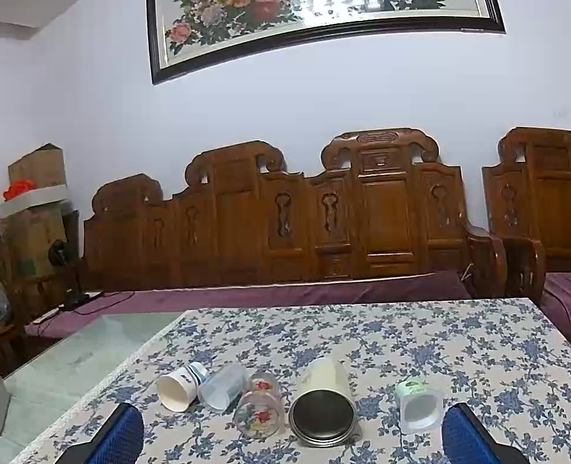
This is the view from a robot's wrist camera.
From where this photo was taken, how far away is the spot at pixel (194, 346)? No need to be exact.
Close to 0.8 m.

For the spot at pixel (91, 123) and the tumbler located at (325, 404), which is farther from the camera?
The spot at pixel (91, 123).

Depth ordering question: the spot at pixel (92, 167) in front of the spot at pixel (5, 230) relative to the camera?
No.

